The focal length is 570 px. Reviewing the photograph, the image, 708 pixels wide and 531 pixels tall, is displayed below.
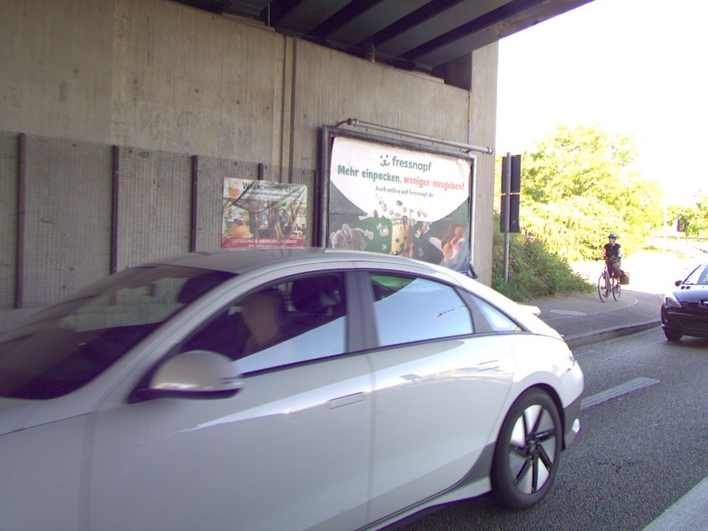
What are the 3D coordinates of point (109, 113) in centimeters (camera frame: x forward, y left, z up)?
(741, 317, 190)

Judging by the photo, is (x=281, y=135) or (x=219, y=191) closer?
(x=219, y=191)

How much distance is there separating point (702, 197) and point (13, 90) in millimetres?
69724

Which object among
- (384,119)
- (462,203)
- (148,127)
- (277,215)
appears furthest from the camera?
(462,203)

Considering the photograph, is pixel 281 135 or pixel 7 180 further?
pixel 281 135

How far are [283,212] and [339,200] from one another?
3.48 ft

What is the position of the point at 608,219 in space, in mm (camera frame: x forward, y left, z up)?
(48047, -22047, 3904)

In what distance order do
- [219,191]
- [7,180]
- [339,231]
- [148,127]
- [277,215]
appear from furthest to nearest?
[339,231], [277,215], [219,191], [148,127], [7,180]

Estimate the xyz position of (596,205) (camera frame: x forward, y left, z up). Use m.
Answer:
(48.45, -21.22, 5.01)

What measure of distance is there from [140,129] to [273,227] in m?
2.36

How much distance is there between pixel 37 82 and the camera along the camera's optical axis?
272 inches

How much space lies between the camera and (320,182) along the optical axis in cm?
942

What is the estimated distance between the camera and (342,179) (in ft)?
31.6

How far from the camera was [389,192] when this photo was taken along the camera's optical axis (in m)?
10.3

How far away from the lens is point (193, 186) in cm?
816

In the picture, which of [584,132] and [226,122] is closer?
[226,122]

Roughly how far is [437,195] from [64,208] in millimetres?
6568

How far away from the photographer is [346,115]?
32.0ft

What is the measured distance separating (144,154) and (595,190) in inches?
2119

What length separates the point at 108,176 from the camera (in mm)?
7449

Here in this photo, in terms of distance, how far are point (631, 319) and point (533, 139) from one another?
56.4m

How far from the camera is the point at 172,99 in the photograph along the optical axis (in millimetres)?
7916

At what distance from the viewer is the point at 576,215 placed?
155ft
